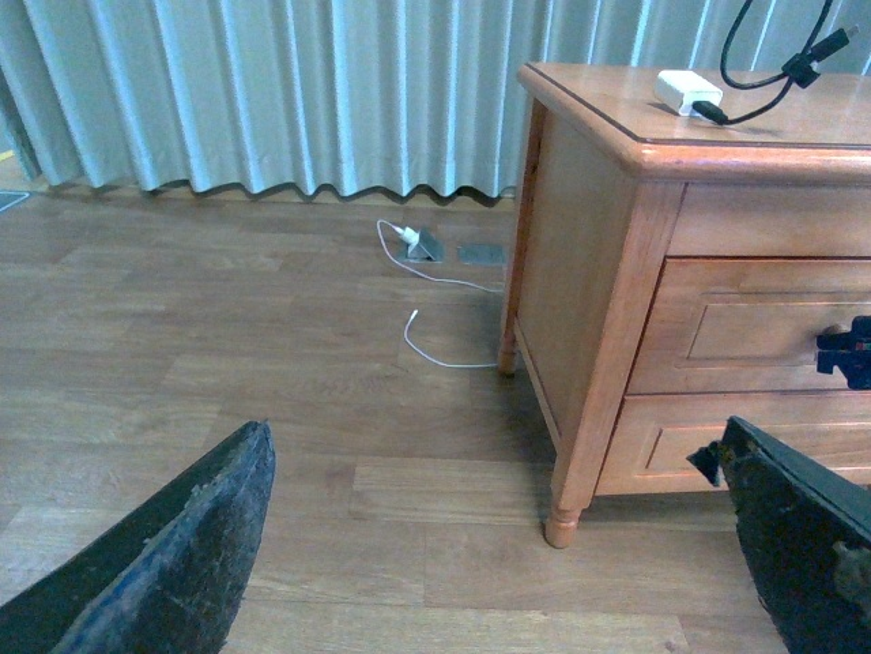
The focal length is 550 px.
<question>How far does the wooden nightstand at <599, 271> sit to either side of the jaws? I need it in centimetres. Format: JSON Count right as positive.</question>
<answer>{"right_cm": 13.9}</answer>
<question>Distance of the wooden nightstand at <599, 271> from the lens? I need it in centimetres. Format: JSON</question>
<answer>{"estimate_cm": 48.5}</answer>
